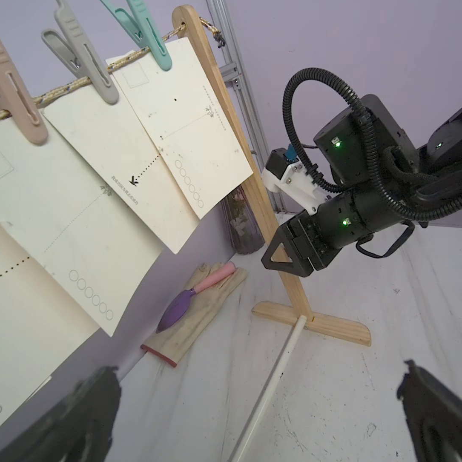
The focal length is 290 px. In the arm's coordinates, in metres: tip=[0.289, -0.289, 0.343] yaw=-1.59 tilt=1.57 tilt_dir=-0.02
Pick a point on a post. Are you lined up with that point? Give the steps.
Post: at (294, 292)
Where the gripper would land if lowered straight down: below the image
Gap right in the image ~ -0.022 m
Gap up in the image ~ 0.312 m
Image right, in the arm's axes = (cos(yaw), sin(yaw)) = (cos(-1.59), sin(-1.59)) = (-0.019, -1.000)
Image up, in the arm's axes = (-sin(yaw), cos(yaw)) = (1.000, -0.019)
Move = gap right * image right + gap up * image up = -0.022 * (-0.019, -1.000) + 0.312 * (1.000, -0.019) = (0.312, 0.016) m
New position = tip + move = (0.289, -0.289) + (0.312, 0.016) = (0.601, -0.273) m
Length of the move = sqrt(0.312**2 + 0.016**2) = 0.312 m
Lined up (within 0.02 m)? 0.312 >= 0.02, so no
